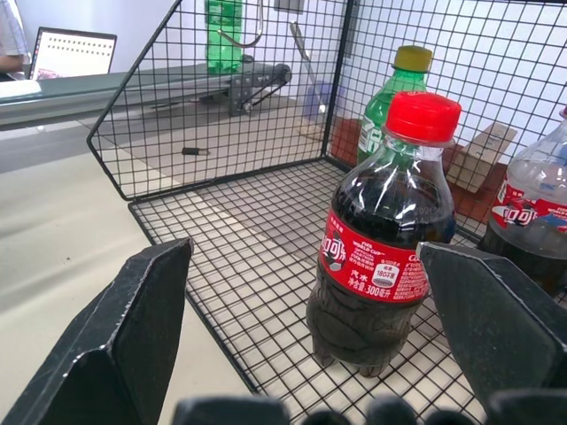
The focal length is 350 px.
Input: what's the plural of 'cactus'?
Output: The plural is 'cacti', though 'cactuses' is also accepted.
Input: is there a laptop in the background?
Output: Yes, at the upper left.
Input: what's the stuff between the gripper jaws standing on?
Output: A black wire grid on a pale tabletop.
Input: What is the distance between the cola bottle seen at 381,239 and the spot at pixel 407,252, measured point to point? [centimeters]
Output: Around 1.3 cm.
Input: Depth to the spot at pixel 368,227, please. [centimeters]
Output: Around 16.0 cm.
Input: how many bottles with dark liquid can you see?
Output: There are two bottles with dark liquid.
